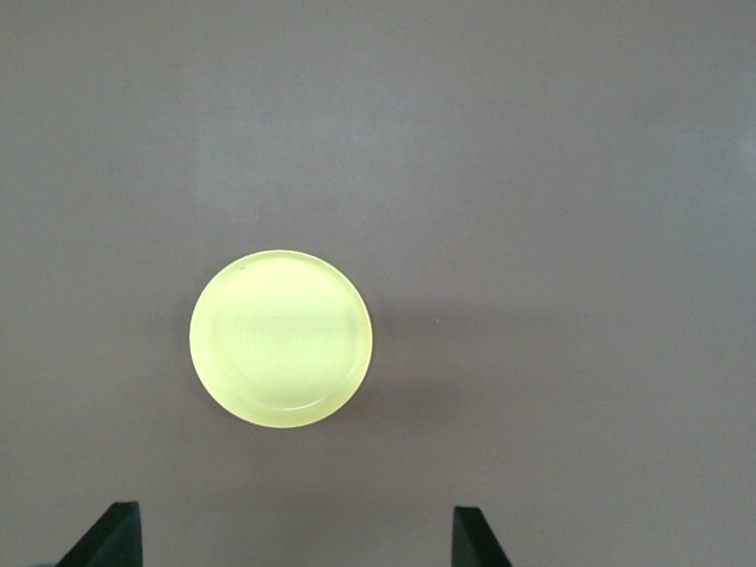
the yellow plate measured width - 0.19 meters
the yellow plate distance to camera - 0.55 meters
